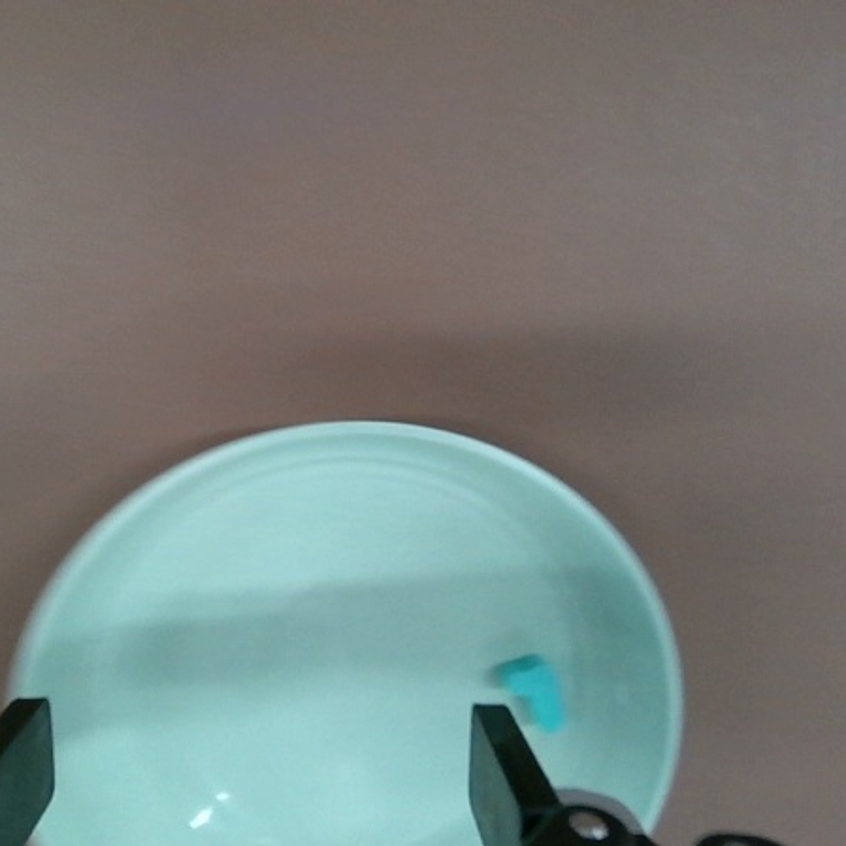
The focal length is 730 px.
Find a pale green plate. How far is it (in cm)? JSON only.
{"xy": [262, 650], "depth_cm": 23.3}
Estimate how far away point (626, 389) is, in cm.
22.1
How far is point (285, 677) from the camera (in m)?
0.23
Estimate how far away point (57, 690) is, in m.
0.22
